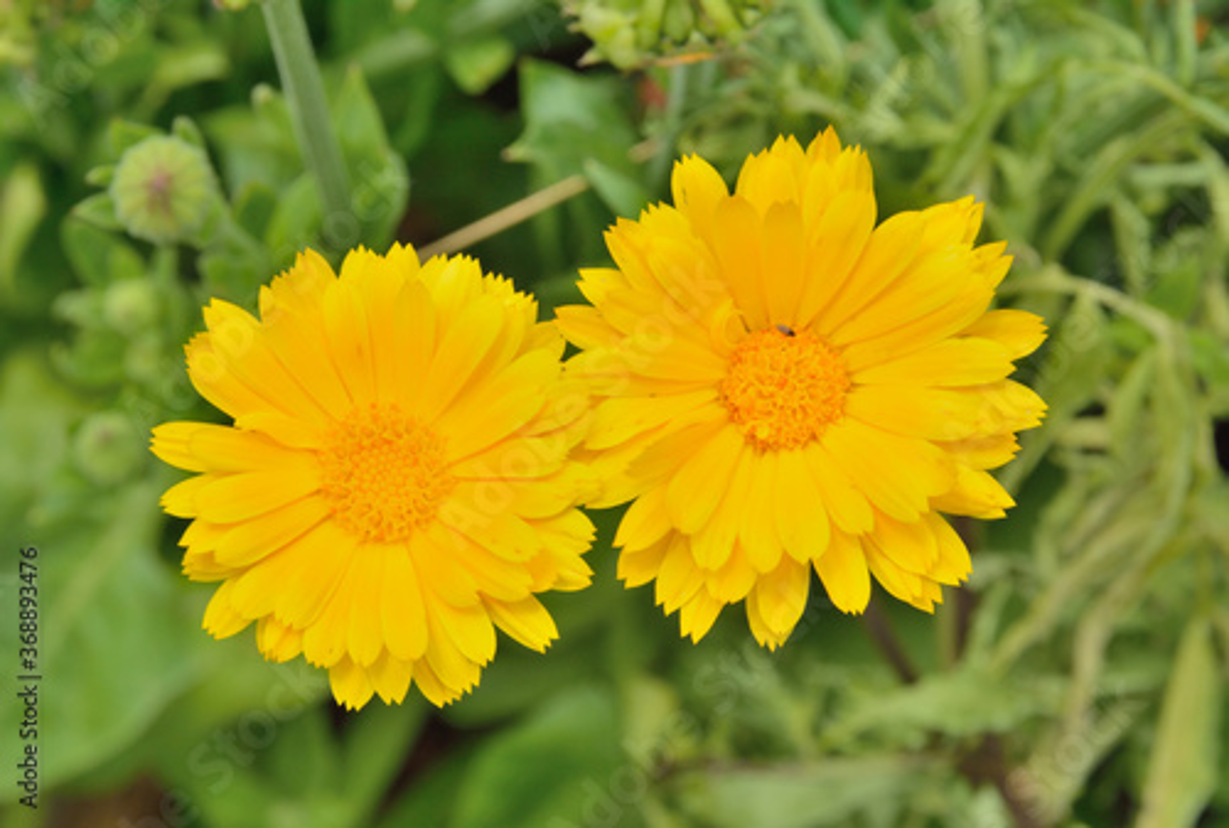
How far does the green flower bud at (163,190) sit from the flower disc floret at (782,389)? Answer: approximately 9.3 centimetres
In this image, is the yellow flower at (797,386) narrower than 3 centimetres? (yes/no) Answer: no
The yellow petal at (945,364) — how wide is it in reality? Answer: approximately 0.5 centimetres
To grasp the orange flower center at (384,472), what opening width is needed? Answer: approximately 1.5 centimetres
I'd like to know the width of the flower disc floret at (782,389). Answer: approximately 1.5 centimetres
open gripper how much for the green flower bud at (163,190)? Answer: approximately 1.4 centimetres
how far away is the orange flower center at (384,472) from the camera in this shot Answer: approximately 24.4 centimetres
